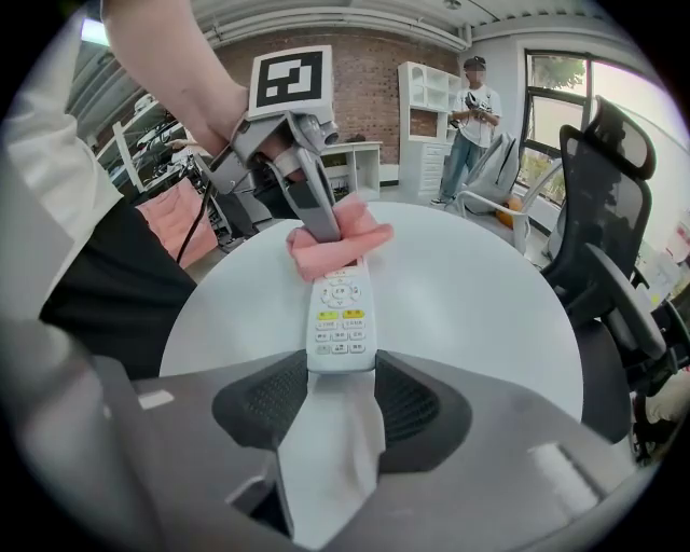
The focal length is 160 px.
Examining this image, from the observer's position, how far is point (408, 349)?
0.390 feet

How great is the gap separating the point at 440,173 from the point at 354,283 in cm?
256.2

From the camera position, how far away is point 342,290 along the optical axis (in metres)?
0.136

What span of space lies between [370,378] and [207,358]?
0.163 metres

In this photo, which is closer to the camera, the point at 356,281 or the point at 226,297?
the point at 356,281

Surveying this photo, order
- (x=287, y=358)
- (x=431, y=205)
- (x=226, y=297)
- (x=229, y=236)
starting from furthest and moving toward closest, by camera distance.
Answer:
(x=431, y=205) > (x=229, y=236) > (x=226, y=297) > (x=287, y=358)

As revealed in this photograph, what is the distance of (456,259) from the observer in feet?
0.609

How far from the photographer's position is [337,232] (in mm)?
165

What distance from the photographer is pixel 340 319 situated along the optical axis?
0.120 m

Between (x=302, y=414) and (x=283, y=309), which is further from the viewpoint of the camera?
(x=283, y=309)

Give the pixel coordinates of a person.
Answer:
(471, 119)

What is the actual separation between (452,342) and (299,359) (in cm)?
12.2

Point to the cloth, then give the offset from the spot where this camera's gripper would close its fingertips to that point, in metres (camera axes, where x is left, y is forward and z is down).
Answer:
(334, 254), offset (0.001, 0.049, -0.069)

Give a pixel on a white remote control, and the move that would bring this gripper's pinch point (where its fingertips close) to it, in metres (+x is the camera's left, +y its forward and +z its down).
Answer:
[342,317], offset (-0.006, 0.015, -0.018)

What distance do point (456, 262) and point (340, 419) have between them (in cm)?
20.8

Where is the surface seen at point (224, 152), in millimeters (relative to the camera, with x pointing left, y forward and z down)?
(116, 116, -117)

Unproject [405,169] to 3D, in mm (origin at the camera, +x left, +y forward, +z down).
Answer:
(-923, 2079, -1505)

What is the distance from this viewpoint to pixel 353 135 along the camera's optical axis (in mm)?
1829

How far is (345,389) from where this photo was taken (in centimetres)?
10.5

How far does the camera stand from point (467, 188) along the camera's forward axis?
626 mm
